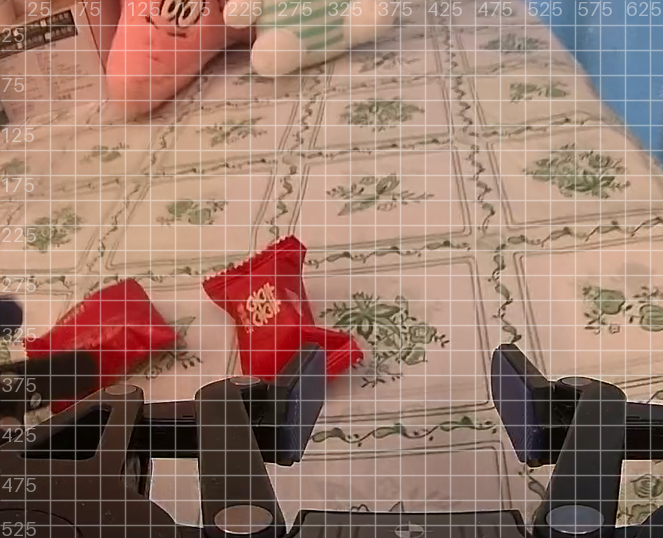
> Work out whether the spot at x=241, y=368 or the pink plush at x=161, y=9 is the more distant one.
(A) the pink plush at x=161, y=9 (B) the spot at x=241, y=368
A
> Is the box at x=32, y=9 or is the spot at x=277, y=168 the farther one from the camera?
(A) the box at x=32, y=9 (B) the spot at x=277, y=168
A
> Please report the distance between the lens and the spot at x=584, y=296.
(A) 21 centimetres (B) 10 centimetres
A
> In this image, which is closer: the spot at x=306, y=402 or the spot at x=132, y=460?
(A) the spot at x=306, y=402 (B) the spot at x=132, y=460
B
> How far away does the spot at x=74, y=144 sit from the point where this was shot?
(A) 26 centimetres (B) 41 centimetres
B
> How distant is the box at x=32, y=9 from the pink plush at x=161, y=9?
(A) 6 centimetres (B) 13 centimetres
B
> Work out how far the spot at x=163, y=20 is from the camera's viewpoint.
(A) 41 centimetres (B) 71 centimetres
A
